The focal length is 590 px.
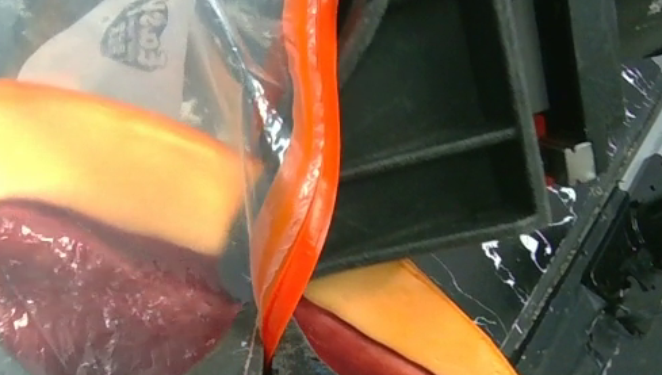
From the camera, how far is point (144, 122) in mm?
148

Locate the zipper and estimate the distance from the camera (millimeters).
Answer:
[307,119], 125 millimeters

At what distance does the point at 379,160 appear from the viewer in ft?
0.466

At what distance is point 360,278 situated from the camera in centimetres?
16.2

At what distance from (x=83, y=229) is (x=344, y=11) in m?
0.083

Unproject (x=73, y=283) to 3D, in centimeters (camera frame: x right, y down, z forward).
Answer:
(-6.6, 2.4, 14.3)

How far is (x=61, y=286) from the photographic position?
0.142m

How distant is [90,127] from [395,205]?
3.10 inches

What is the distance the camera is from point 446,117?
14.5 centimetres

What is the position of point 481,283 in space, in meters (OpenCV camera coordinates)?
(0.111, 0.072, 0.442)

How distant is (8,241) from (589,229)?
0.489 m

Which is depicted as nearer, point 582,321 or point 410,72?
point 410,72

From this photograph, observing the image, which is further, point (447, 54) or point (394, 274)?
point (394, 274)

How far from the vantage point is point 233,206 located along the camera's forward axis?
5.85 inches

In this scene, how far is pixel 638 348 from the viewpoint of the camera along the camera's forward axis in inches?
19.17

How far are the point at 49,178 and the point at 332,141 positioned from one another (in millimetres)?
72

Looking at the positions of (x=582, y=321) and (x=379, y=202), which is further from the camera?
(x=582, y=321)

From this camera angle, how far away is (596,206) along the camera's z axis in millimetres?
542
